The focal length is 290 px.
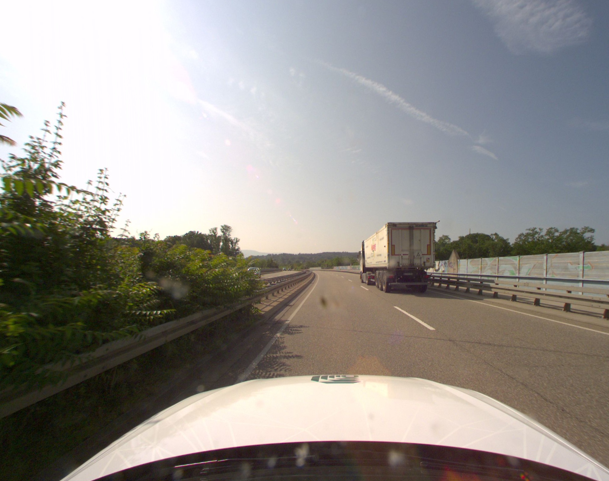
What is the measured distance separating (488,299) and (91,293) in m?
13.4

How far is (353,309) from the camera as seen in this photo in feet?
32.7

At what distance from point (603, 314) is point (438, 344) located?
5901 mm

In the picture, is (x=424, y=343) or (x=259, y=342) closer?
(x=424, y=343)

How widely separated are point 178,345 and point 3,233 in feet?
10.4

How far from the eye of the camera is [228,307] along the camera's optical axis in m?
5.99

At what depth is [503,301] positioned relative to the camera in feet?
34.9

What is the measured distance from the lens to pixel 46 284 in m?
2.47

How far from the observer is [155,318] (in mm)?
3868

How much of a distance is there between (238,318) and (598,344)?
774cm

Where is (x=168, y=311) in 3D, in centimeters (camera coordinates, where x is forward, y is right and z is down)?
(391, -176, 93)

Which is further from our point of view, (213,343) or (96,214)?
(213,343)

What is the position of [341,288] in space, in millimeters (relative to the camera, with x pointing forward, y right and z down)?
(20011, 2707, 3341)

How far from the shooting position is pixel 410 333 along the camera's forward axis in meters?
6.18

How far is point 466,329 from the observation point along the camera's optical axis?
251 inches

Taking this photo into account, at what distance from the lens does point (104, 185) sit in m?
3.49

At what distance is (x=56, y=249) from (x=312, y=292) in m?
14.5

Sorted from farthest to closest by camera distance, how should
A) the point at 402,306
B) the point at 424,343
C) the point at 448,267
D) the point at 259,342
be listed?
the point at 448,267
the point at 402,306
the point at 259,342
the point at 424,343

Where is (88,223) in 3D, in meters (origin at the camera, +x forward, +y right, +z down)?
(3.17, -2.15, -0.15)

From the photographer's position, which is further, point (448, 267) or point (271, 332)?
point (448, 267)

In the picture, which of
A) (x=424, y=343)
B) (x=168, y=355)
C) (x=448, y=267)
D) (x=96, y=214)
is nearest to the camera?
(x=96, y=214)

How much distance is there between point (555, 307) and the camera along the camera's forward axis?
9.14m

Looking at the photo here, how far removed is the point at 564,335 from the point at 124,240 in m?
8.01
